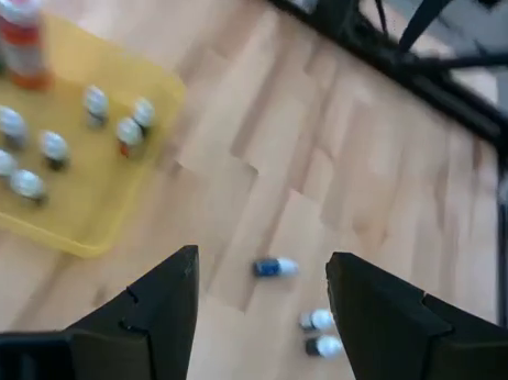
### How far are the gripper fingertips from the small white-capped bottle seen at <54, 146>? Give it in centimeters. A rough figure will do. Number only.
26

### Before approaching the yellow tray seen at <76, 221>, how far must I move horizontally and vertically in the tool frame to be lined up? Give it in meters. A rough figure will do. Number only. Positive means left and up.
+0.15, -0.07

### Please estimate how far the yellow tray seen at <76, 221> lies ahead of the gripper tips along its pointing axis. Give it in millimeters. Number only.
200

